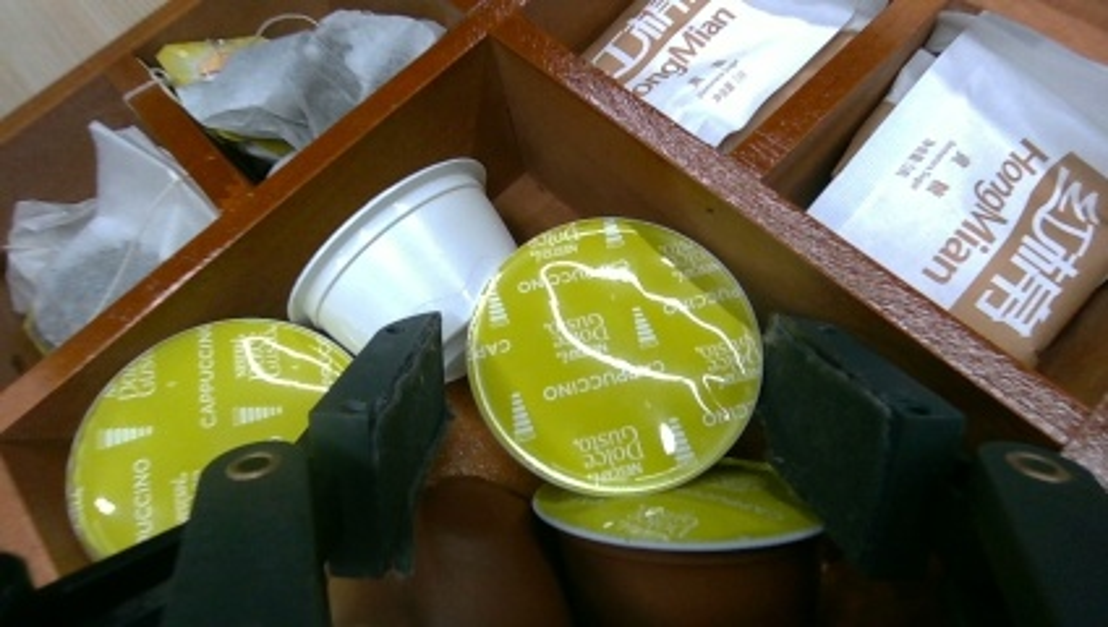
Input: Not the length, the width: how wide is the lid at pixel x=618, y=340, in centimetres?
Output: 4.4 cm
